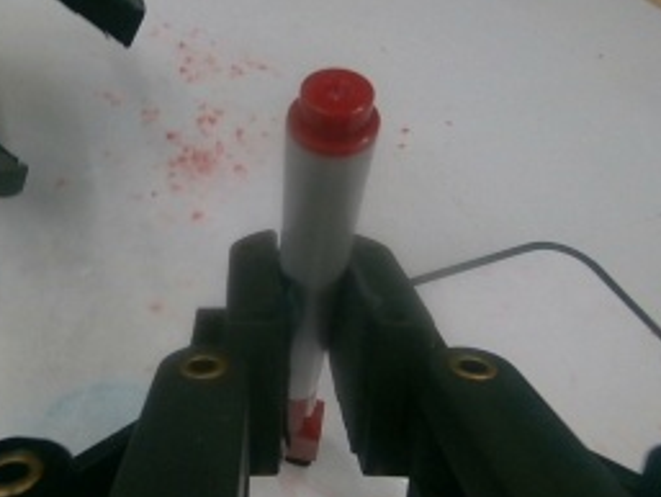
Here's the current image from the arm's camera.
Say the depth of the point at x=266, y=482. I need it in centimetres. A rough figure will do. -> 15cm
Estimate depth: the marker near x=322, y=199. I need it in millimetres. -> 78mm
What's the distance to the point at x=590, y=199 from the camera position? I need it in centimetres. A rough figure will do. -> 25cm
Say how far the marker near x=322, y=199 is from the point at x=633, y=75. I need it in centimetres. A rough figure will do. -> 32cm
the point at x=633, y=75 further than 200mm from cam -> yes
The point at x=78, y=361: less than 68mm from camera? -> no
